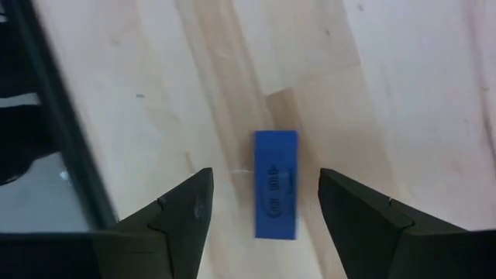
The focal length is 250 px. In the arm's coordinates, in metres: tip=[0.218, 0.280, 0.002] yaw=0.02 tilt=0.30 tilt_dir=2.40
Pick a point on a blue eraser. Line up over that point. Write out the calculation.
Blue eraser: at (277, 194)
Going straight down, the gripper lands at: (271, 180)
Offset right in the picture ≈ 0.003 m
Offset up in the picture ≈ -0.005 m
Picture right, in the arm's axes = (cos(yaw), sin(yaw)) = (cos(0.02), sin(0.02)) = (1.000, 0.020)
Picture up, in the arm's axes = (-sin(yaw), cos(yaw)) = (-0.020, 1.000)
Move = offset right × picture right + offset up × picture up = 0.003 × (1.000, 0.020) + (-0.005) × (-0.020, 1.000) = (0.003, -0.005) m
New position = tip + move = (0.218, 0.280) + (0.003, -0.005) = (0.221, 0.275) m
Length of the move = √(0.003² + (-0.005)²) = 0.006 m
Already lined up (within 0.02 m)? 0.006 < 0.02, so yes
